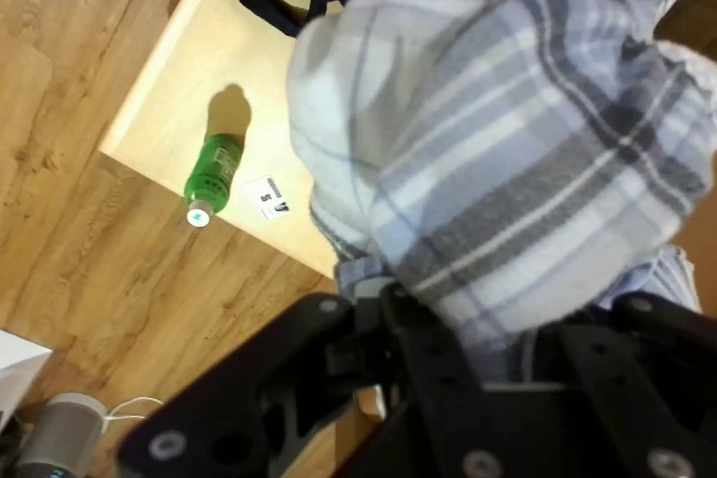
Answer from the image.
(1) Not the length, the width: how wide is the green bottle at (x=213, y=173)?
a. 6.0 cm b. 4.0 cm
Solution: a.
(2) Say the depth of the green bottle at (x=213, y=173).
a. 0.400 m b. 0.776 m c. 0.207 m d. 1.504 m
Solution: b.
